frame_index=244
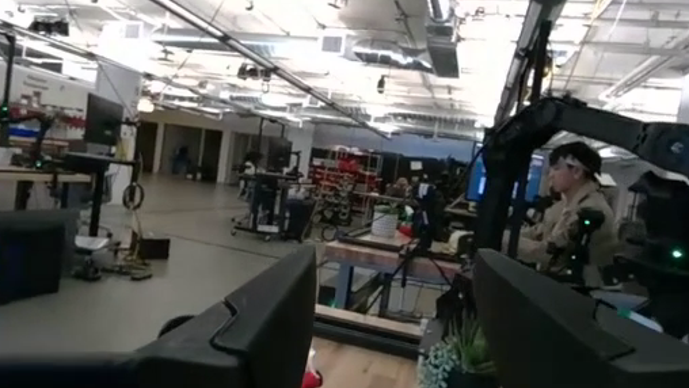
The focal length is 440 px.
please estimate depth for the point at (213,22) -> About 18.3 ft.
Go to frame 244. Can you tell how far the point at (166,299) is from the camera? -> Roughly 12.8 ft from the viewpoint.
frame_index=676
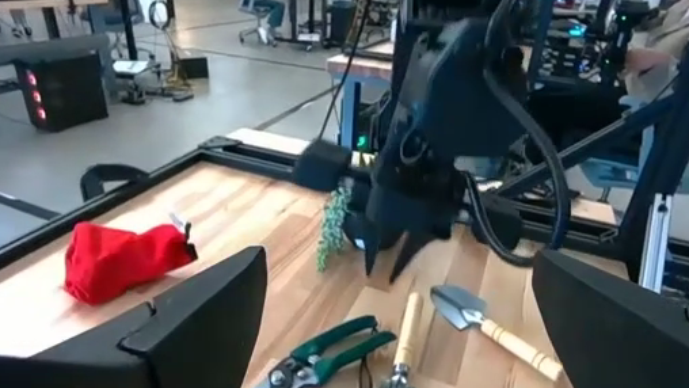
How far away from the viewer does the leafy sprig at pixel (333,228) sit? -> Around 2.0 ft.
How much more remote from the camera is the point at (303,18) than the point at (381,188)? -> Just about 18.6 ft.
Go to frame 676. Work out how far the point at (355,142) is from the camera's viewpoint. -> It's about 6.9 ft away.
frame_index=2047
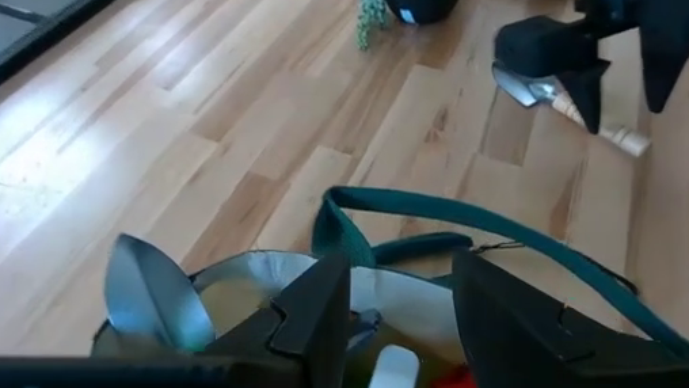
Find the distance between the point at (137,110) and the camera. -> I'd estimate 1.5 ft.
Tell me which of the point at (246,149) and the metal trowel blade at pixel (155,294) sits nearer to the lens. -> The nearer one is the metal trowel blade at pixel (155,294).
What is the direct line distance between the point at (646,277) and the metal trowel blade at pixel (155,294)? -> Around 1.1 ft, point to point.
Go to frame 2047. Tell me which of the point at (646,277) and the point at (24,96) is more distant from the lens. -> Farther: the point at (24,96)
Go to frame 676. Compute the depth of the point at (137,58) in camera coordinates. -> About 15.9 ft.
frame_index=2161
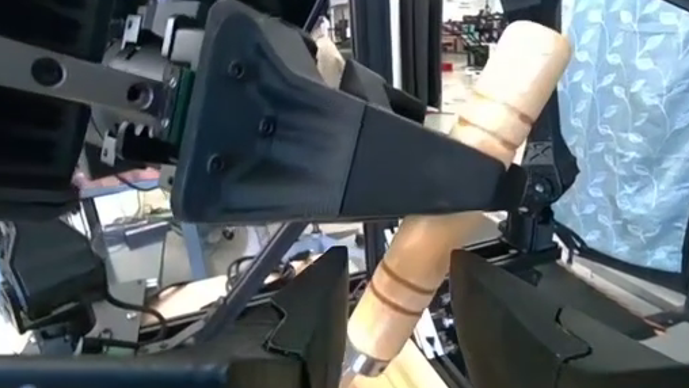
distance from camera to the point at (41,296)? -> 1.4 ft or so.
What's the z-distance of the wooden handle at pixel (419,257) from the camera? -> I'd say 0.4 ft.
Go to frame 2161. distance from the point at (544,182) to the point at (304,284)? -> Just about 1.9 ft.
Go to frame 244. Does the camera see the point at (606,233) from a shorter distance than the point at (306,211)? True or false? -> True.
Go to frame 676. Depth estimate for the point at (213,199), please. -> About 2.5 ft.
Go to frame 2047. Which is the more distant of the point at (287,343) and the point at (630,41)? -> I think the point at (630,41).
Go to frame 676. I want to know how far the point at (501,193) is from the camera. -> 2.2 ft, roughly.
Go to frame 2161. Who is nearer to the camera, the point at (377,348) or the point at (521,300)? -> The point at (521,300), it seems.
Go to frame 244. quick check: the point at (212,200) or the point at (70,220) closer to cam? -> The point at (70,220) is closer.
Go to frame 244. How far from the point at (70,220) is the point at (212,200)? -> 7.4 ft
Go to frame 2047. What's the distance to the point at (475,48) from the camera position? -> The camera is 1.6 ft from the point at (475,48).
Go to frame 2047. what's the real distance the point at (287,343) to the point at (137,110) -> The distance is about 1.5 ft.
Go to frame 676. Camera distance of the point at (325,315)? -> The depth is 1.7 ft.
